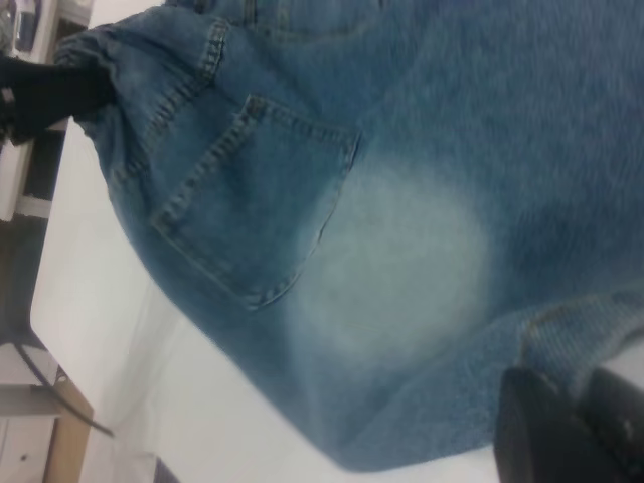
**The spot at pixel column 271, row 423 or the spot at pixel column 157, row 335: which one is nearer the camera?**
The spot at pixel column 271, row 423, I think.

**Which object has the greater depth, the spot at pixel column 232, row 441 or the spot at pixel column 126, row 451?**
It's the spot at pixel column 126, row 451.

**For the log: distance between the spot at pixel column 232, row 441 and the spot at pixel column 271, row 423?**
I'd say 46 mm.

